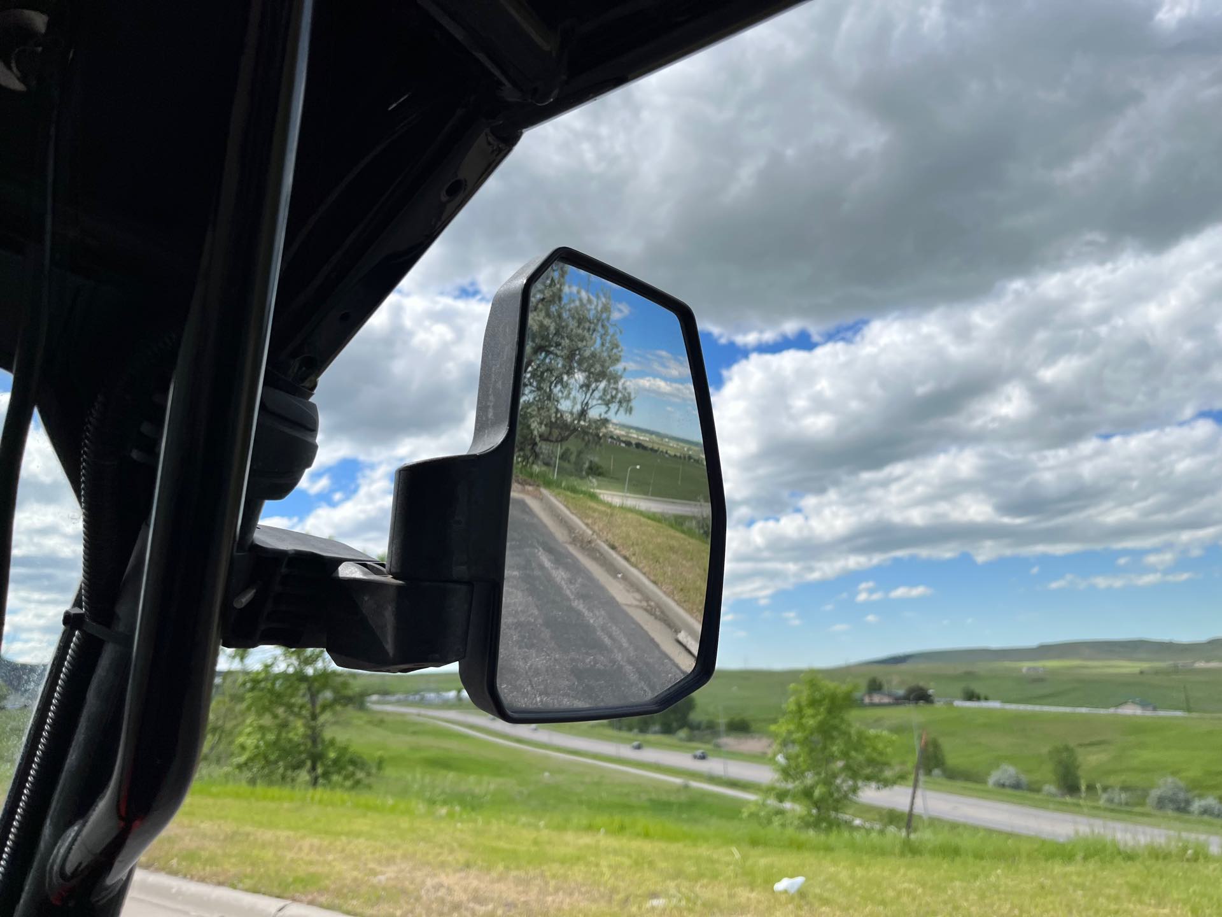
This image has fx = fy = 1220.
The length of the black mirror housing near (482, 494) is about 211 millimeters.
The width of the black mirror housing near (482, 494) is 147 millimeters.
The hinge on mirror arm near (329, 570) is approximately 79 millimeters in width.
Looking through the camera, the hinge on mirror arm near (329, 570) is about 600 millimeters away.
